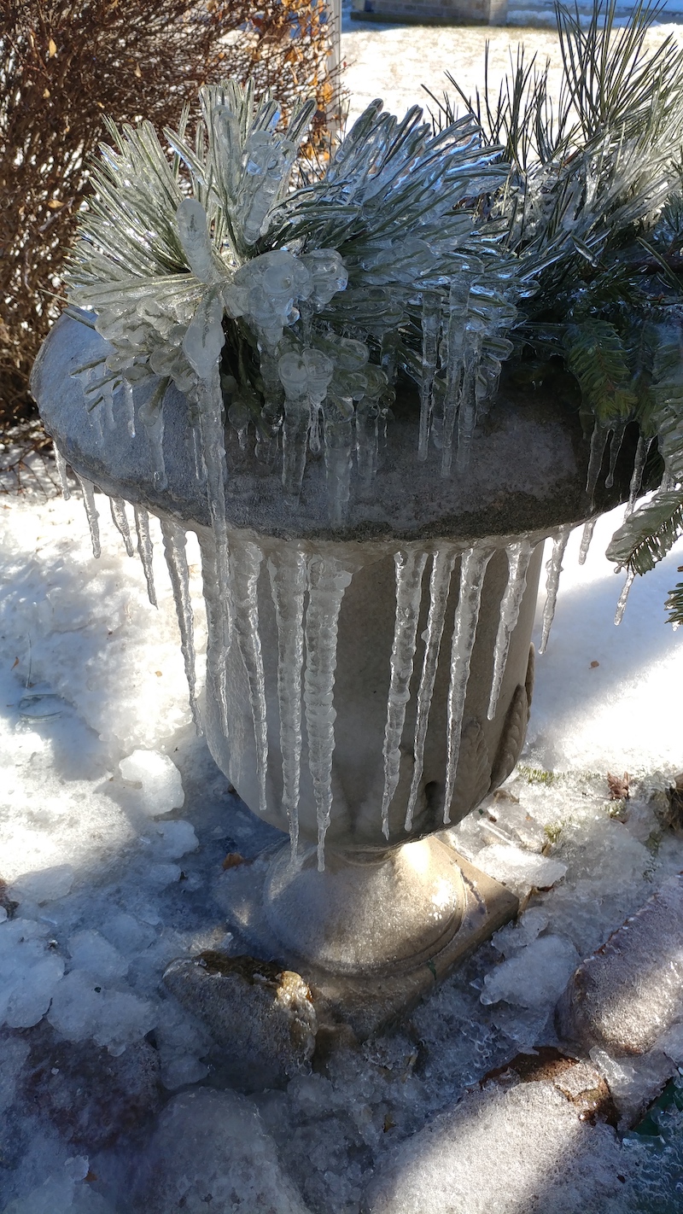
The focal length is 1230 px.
**Question:** Which of the small stone at (249, 1015) and the concrete urn is the camera farther from?
A. the small stone
B. the concrete urn
**Answer:** A. the small stone

**Question:** Quick check: how far is the urn pedestal base at (379, 975) from the icicle at (218, 531)?
A. 246mm
B. 161mm
C. 375mm
D. 572mm
**Answer:** D. 572mm

**Question:** Quick check: width of the concrete urn?
A. 388mm
B. 229mm
**Answer:** A. 388mm

**Question:** Give me the range from the camera to the icicle at (218, 531).
A. 254mm
B. 750mm
C. 522mm
D. 364mm
**Answer:** B. 750mm

**Question:** Do you think the urn pedestal base at (379, 975) or the cluster of icicles at (318, 640) is closer to the camera?
A. the urn pedestal base
B. the cluster of icicles
**Answer:** B. the cluster of icicles

